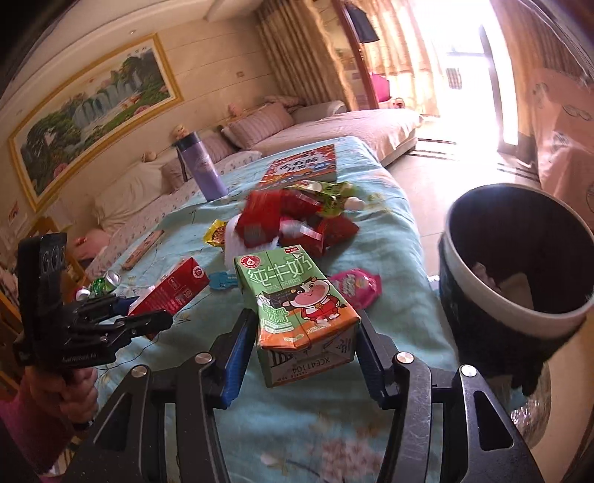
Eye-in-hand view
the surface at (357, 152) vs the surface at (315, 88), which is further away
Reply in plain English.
I'd go with the surface at (315, 88).

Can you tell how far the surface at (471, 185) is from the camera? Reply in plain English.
Depth: 108.5 cm.

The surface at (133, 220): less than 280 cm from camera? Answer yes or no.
Yes.

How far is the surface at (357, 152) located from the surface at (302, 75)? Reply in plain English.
It comes to 246.0 cm.

